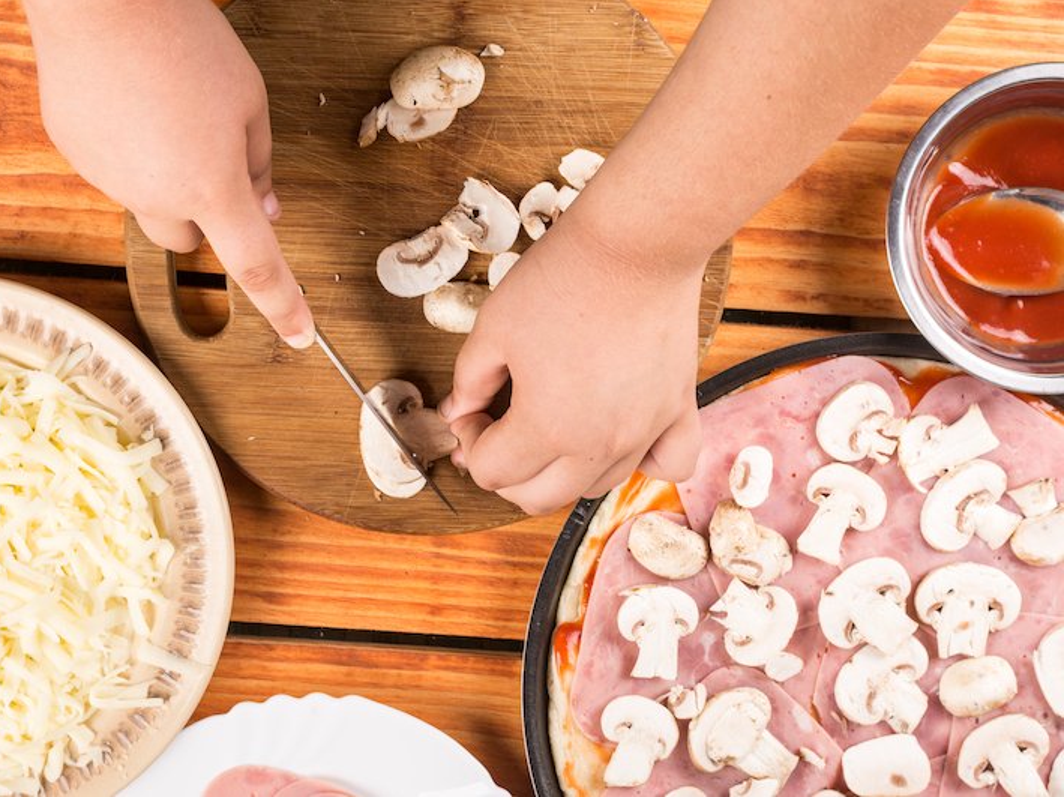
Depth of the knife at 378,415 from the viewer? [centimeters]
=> 59.0 centimeters
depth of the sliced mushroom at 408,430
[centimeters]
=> 59.5 centimeters
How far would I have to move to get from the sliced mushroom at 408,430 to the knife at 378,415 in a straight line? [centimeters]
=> 1.4 centimeters
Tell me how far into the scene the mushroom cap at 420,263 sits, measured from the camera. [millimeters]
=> 593 millimeters
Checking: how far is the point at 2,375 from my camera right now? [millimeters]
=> 583 millimeters
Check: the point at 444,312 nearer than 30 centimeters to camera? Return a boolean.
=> false
